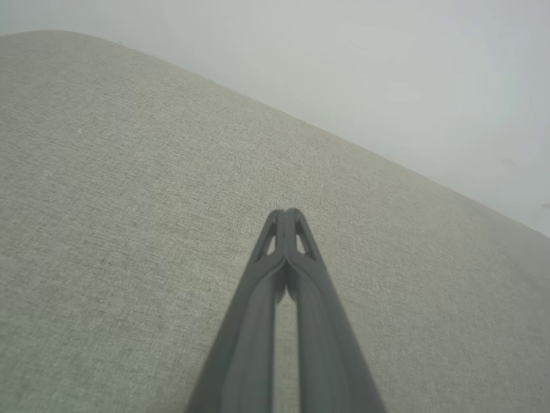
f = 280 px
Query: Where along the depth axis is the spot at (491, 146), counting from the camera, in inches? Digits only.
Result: 24.0
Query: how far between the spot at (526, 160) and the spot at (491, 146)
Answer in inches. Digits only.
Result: 4.1
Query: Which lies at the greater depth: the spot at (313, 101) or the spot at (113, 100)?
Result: spot at (313, 101)
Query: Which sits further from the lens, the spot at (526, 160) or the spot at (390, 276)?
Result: spot at (526, 160)
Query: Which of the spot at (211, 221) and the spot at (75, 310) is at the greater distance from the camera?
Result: spot at (211, 221)
